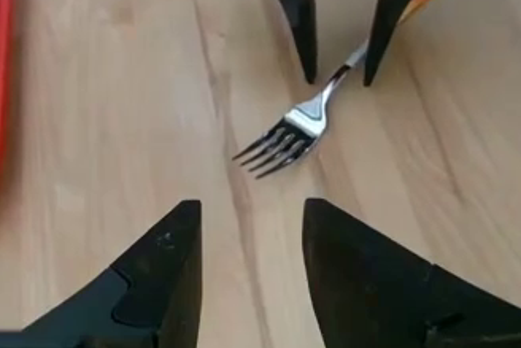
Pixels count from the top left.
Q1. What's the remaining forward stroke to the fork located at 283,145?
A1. Approx. 18.7 centimetres

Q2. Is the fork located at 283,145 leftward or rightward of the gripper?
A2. Right

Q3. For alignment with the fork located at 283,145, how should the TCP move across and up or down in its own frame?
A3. 3.5 centimetres right and 5.0 centimetres down

